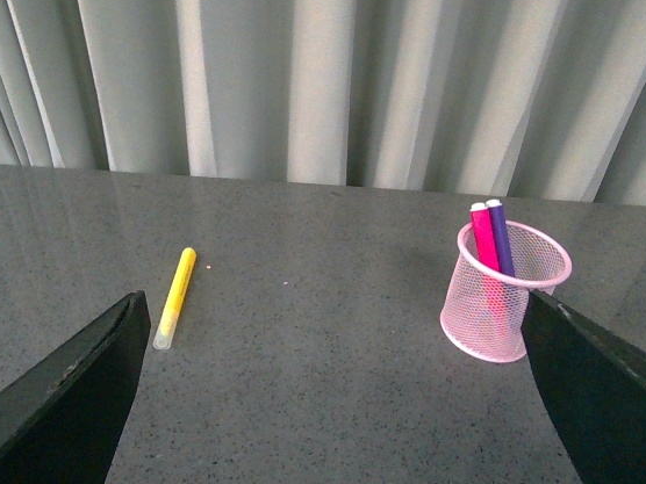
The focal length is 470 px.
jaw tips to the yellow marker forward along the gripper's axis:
0.23 meters.
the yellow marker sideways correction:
0.12 meters left.
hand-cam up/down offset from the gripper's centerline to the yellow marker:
0.23 meters down.
